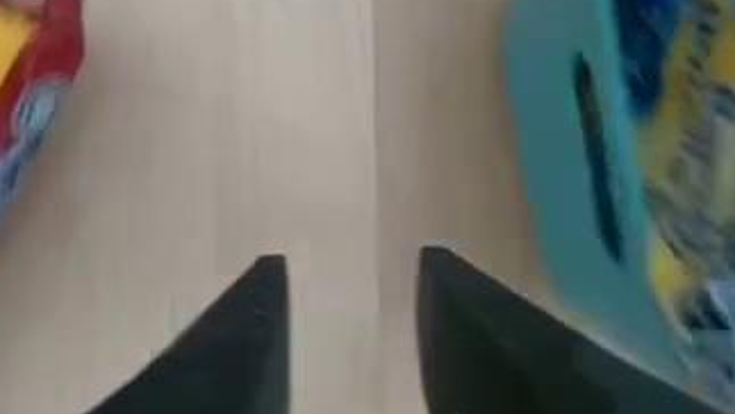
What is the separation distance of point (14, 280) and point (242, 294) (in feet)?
0.41

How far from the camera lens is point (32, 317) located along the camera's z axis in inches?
7.51

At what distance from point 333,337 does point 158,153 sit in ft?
0.23

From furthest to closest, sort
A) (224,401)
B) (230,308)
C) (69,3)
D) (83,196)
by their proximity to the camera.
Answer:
1. (83,196)
2. (69,3)
3. (230,308)
4. (224,401)

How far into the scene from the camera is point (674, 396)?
0.232ft

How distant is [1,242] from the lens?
0.19 metres

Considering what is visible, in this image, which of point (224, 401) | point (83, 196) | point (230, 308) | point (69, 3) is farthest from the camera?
point (83, 196)

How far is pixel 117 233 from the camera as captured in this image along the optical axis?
195mm

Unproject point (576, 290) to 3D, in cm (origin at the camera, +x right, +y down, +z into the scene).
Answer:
(5.5, 2.2, 20.6)

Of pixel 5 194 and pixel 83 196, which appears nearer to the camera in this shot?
pixel 5 194

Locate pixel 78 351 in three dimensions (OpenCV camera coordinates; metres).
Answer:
(-0.078, 0.039, 0.194)

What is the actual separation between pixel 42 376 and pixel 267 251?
70 mm

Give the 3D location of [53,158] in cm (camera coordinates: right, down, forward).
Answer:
(-8.4, -1.3, 19.0)

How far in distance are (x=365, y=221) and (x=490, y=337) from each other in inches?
5.15

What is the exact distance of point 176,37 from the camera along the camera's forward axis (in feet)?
0.64

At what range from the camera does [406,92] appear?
0.692ft

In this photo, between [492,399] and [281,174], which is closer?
[492,399]

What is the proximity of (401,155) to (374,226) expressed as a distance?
0.02 meters

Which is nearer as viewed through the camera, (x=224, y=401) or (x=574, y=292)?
(x=224, y=401)

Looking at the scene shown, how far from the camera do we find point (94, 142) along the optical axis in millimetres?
192

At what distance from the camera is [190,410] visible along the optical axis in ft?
0.21

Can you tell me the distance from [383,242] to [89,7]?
4.07 inches

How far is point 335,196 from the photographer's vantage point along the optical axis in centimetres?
20.8
